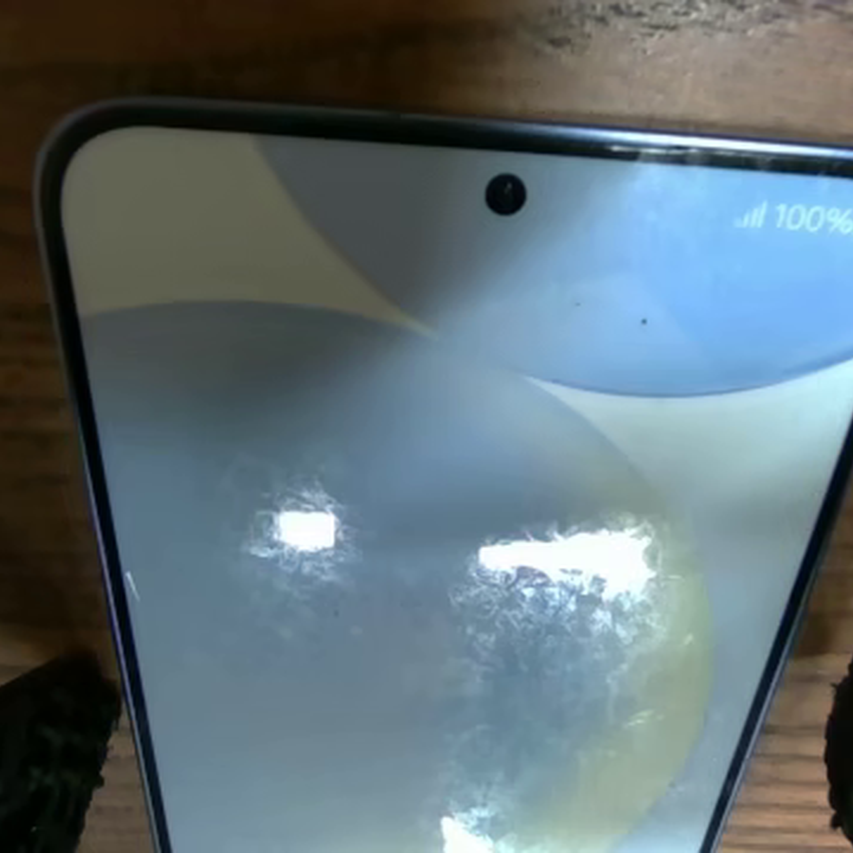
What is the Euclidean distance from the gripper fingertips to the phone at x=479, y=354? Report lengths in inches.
1.8

